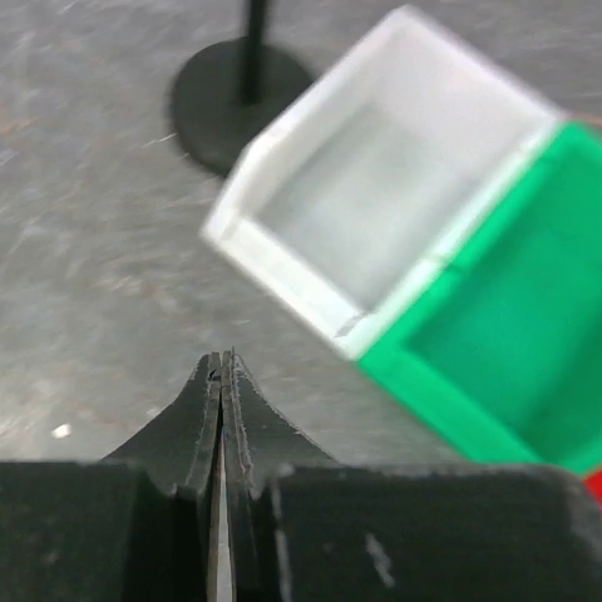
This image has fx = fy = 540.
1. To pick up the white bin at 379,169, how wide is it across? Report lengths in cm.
11.9 centimetres
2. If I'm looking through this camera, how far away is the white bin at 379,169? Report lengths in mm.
382 millimetres
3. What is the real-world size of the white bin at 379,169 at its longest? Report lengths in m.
0.189 metres
